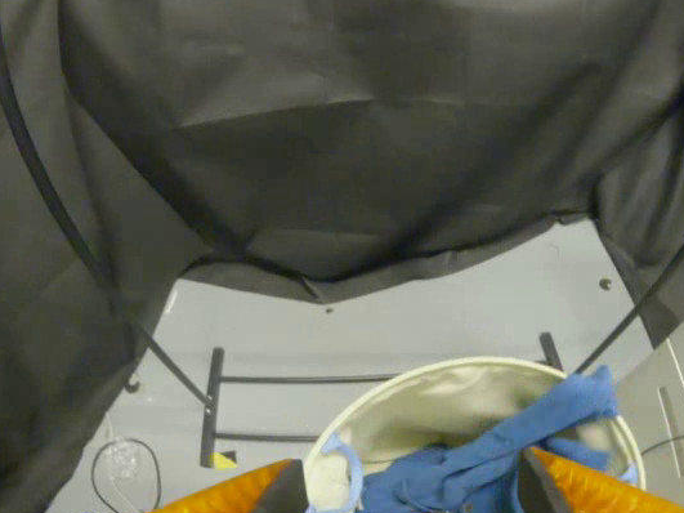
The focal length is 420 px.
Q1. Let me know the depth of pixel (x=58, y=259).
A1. 99.1 cm

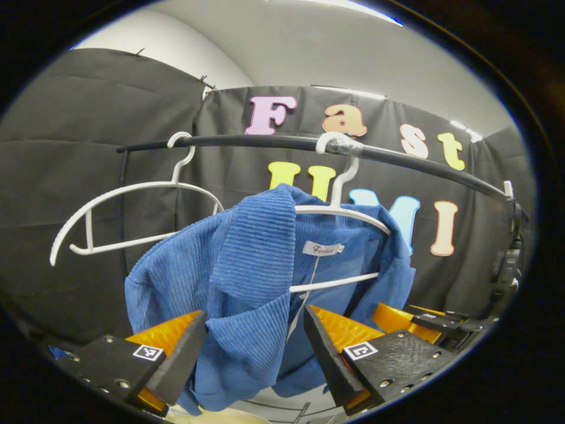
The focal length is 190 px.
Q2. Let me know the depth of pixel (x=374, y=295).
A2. 26.8 cm

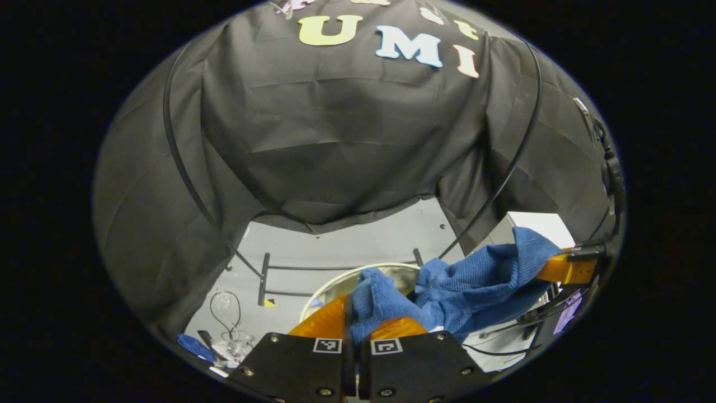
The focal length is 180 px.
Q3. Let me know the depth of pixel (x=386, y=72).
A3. 49.2 cm

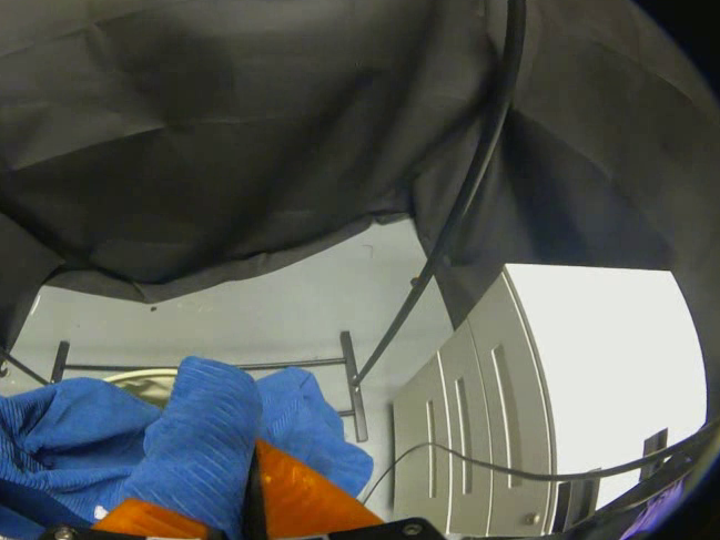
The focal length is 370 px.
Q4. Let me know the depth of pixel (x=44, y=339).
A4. 76.2 cm

